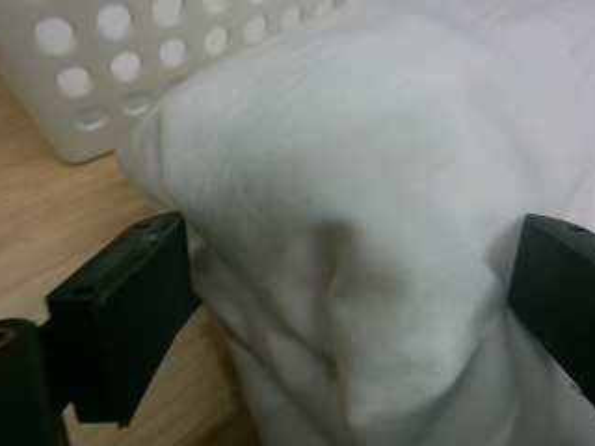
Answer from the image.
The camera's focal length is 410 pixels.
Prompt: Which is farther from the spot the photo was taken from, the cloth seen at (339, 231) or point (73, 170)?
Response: Point (73, 170).

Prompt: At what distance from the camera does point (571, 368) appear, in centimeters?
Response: Around 7.6 centimeters.

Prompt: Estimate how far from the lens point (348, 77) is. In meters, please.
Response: Around 0.094 meters.

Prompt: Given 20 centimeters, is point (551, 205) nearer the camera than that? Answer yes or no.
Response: Yes.

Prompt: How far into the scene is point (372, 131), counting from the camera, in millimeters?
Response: Around 88 millimeters.

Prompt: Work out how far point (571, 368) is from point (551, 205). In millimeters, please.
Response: Around 46 millimeters.

